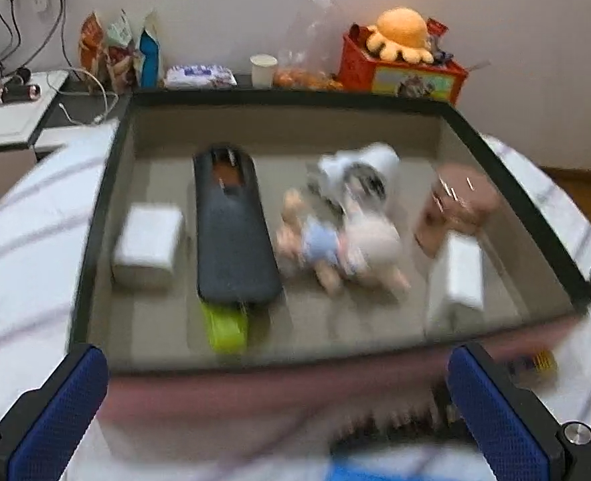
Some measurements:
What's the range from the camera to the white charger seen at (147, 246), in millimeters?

230 millimeters

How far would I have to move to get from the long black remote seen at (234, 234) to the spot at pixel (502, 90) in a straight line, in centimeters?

153.4 centimeters

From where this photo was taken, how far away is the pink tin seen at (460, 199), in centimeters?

25.1 centimeters

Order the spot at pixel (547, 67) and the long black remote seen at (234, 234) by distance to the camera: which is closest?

The long black remote seen at (234, 234)

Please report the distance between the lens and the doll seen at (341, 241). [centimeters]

24.2 centimeters

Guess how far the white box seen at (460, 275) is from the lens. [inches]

8.7 inches

